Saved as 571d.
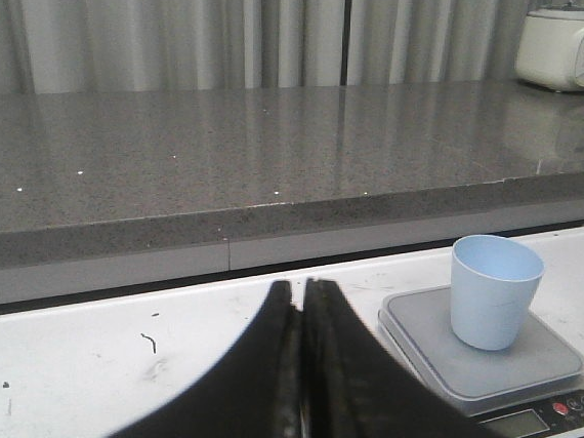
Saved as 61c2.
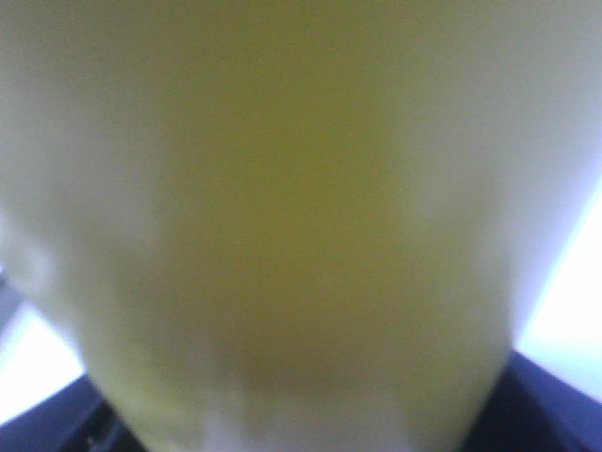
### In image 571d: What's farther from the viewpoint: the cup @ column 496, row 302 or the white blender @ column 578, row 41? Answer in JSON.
{"value": "white blender"}

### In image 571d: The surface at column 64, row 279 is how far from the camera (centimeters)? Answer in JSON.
{"value_cm": 56}

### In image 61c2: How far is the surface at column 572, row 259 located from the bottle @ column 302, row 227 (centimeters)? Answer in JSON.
{"value_cm": 17}

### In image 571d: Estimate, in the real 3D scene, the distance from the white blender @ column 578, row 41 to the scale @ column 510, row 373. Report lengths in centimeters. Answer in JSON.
{"value_cm": 95}

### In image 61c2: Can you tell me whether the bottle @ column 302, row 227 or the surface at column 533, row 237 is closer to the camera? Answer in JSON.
{"value": "bottle @ column 302, row 227"}

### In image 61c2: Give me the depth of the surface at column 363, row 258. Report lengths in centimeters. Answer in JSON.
{"value_cm": 5}

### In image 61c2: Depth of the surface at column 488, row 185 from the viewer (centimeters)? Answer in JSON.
{"value_cm": 5}

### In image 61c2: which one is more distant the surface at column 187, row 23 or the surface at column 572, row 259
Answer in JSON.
{"value": "surface at column 572, row 259"}

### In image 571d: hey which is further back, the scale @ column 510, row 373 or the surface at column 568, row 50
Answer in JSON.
{"value": "surface at column 568, row 50"}

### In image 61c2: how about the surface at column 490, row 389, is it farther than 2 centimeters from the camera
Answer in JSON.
{"value": true}

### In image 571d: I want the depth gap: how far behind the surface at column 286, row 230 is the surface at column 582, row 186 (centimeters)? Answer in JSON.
{"value_cm": 11}

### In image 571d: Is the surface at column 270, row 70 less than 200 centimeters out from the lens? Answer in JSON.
{"value": true}

